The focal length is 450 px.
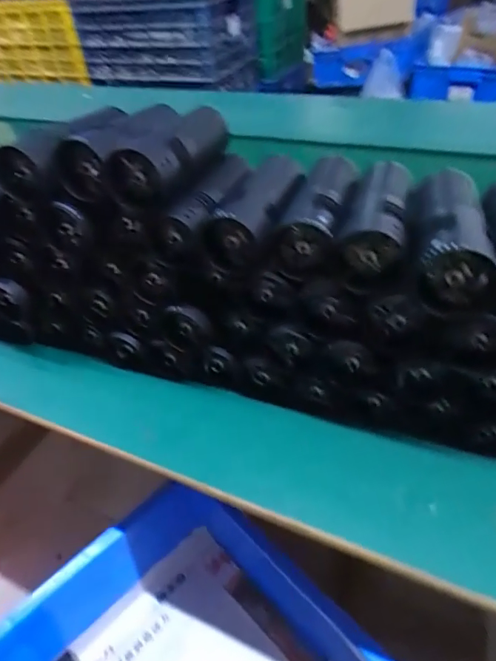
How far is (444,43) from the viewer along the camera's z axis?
6.671ft

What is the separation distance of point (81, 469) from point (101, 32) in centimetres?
176.0

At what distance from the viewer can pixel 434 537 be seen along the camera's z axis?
38.2 cm

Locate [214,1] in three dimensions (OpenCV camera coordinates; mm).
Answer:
(-138, -1353, 1841)

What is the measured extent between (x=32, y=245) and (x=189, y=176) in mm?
199

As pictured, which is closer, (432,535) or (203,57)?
(432,535)

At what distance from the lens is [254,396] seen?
1.604ft

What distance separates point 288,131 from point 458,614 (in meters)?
1.248

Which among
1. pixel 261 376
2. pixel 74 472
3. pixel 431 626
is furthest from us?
pixel 74 472

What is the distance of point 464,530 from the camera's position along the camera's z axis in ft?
1.239

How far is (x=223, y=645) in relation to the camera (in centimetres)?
61.0

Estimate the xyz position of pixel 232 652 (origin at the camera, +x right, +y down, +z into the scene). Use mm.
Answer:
(-21, 434, 603)

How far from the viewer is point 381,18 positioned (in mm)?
2000

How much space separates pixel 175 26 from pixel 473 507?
204.2 centimetres

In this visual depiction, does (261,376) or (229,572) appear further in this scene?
(229,572)

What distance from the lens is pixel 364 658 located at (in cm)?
46.5

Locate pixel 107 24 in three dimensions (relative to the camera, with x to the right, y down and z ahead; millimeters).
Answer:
(-583, -1276, 1861)

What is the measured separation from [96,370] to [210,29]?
1848 mm

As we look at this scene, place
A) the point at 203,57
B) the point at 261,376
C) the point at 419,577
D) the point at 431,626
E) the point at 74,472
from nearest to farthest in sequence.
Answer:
1. the point at 419,577
2. the point at 261,376
3. the point at 431,626
4. the point at 74,472
5. the point at 203,57

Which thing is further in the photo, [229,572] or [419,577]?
[229,572]

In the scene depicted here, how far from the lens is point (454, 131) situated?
142.3 centimetres

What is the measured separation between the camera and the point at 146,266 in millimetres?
442

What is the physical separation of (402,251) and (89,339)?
38.2 centimetres
